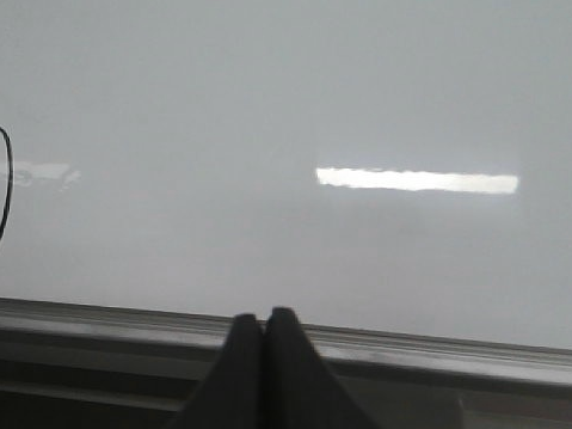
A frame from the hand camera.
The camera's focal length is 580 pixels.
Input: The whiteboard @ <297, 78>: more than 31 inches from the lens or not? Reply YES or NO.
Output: NO.
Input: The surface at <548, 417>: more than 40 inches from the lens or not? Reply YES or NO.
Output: NO.
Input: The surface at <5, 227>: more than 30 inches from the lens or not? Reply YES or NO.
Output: NO.
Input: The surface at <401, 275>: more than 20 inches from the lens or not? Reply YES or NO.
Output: NO.
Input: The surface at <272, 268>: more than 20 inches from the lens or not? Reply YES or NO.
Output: NO.
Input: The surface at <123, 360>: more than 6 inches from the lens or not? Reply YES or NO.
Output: YES.
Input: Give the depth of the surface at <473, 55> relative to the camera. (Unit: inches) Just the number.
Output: 12.3
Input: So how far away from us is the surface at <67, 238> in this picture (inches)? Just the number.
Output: 14.2
